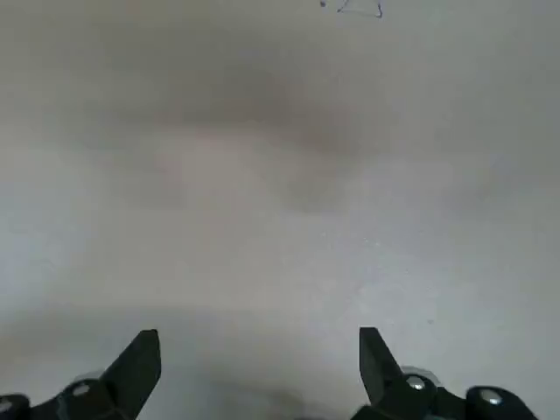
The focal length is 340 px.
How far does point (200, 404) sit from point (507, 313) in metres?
0.220

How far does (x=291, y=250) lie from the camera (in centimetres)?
20.7

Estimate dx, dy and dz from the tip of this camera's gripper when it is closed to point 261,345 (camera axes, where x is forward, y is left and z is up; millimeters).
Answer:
(76, 5, -37)

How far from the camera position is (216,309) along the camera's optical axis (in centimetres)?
22.4

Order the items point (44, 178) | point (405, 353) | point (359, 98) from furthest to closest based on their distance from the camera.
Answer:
point (405, 353) > point (44, 178) > point (359, 98)

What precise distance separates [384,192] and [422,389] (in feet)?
0.392

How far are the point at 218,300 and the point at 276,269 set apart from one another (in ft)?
0.149

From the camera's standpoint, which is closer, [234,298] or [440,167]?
[440,167]

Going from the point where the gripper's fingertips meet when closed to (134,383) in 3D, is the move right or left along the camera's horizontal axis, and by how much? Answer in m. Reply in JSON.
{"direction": "left", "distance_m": 0.042}

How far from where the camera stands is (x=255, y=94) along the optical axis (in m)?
0.179

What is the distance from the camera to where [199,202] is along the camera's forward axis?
0.658ft

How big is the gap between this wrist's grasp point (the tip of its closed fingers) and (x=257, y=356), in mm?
91

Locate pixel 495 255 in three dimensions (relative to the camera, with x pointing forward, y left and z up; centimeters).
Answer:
(20.1, -12.8, -2.6)

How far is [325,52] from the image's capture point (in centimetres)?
17.1

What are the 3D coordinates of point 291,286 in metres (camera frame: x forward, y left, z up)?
(0.216, -0.007, -0.048)

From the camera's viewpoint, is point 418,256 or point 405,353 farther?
point 405,353

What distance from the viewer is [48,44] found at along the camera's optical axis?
17.7 centimetres

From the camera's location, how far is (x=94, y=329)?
0.233 metres

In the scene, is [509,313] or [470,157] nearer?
[470,157]

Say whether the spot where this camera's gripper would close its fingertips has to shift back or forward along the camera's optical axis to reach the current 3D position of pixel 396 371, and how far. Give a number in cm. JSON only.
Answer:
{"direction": "back", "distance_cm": 5.1}

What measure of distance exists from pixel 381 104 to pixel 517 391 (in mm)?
215

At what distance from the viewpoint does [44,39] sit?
17.6cm

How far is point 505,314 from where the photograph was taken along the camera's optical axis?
21.3cm

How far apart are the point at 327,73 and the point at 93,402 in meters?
0.167

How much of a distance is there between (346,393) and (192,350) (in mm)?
112

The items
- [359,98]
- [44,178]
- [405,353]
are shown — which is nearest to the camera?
[359,98]

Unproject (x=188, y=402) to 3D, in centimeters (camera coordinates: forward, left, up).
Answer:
(24.9, 6.9, -14.2)
